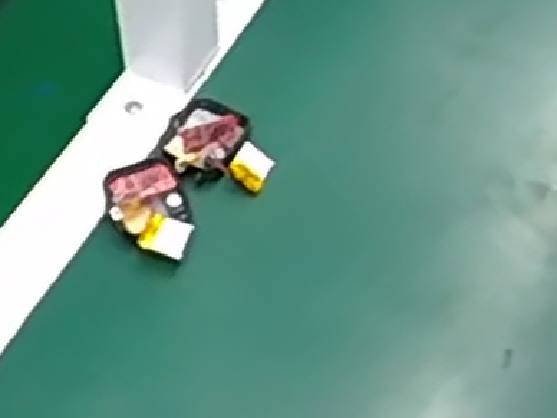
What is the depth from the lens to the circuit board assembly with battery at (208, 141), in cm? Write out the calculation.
Edge pixels: (170, 123), (270, 173)
Real size across the line of sight ≈ 5.7 cm
Size in the image = √((270 - 170)² + (173 - 123)²) = 112 px
Focal length ≈ 1130 px
Depth = focal length · real size / size in the image = 1130 · 5.7 / 112 = 57.5 cm
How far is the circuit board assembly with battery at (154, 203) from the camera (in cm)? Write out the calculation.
Edge pixels: (160, 157), (160, 257)
Real size across the line of sight ≈ 4.9 cm
Size in the image = 257 - 157 = 100 px
Depth = focal length · real size / size in the image = 1130 · 4.9 / 100 = 55.4 cm
